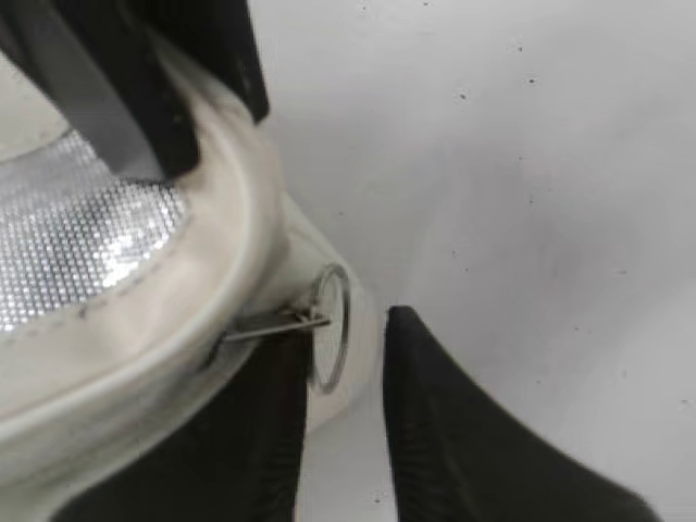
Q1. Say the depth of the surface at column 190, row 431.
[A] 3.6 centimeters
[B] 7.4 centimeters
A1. B

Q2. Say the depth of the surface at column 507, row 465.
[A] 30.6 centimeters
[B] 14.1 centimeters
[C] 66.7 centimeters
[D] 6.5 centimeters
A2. D

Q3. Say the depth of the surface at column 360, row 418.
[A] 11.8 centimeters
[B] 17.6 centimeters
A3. B

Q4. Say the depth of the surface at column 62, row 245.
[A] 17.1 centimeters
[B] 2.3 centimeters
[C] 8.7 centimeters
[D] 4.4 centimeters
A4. C

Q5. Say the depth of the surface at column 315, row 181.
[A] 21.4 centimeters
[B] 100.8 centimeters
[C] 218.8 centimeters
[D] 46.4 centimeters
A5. A

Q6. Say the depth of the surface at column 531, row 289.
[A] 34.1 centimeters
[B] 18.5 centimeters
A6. B

